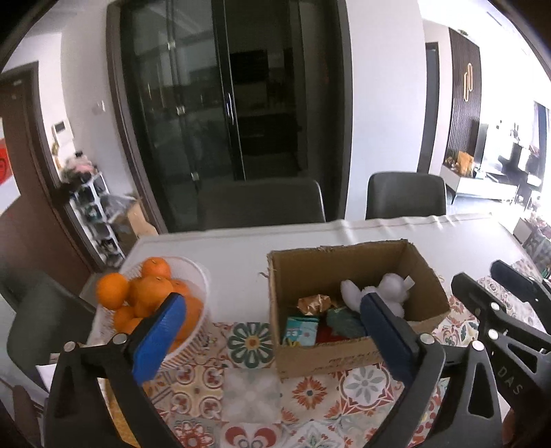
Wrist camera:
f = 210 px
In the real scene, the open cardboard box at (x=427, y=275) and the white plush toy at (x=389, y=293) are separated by 7 centimeters, point to point.
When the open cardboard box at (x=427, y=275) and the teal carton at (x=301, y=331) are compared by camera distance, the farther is the teal carton.
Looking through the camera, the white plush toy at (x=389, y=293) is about 27 centimeters away.
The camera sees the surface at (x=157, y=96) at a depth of 106 centimeters.
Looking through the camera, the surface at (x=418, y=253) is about 27 centimeters away.
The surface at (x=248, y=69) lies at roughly 113 centimeters from the camera.
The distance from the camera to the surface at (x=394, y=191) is 61 centimeters.
